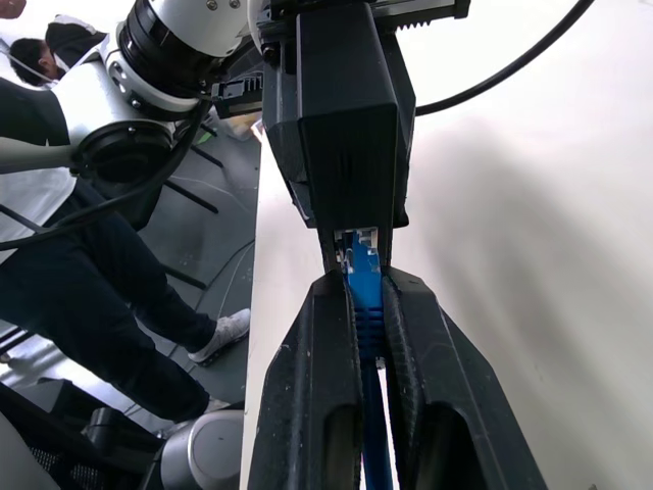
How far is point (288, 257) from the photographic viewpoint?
32.2cm

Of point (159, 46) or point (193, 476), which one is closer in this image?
point (159, 46)

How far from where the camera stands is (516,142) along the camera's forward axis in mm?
260

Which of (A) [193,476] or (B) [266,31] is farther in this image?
(A) [193,476]

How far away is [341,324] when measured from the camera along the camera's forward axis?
7.0cm

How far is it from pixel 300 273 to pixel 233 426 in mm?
229

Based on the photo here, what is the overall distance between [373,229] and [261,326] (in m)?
0.21

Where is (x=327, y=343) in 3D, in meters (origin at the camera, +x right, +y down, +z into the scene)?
(0.001, 0.016, 0.066)

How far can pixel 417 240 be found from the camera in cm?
24.7

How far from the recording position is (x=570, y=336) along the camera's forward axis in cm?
17.3

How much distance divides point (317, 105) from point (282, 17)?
0.05 m

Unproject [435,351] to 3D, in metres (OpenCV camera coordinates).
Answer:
(0.019, 0.017, 0.065)

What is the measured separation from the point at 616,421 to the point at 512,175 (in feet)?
0.48

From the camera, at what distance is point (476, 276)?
0.702 ft

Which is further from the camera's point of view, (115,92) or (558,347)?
(115,92)

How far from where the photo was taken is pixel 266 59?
0.12m

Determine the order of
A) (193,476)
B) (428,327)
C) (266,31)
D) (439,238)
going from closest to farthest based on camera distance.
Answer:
(428,327), (266,31), (439,238), (193,476)

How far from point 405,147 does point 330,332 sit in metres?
0.05

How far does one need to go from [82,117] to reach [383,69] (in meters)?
0.23

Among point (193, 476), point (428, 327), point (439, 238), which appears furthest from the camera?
point (193, 476)

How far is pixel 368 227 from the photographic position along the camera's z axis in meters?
0.10

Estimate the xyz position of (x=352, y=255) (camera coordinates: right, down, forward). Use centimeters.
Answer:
(0.8, 0.3, 9.5)

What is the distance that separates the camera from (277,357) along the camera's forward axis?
0.224ft
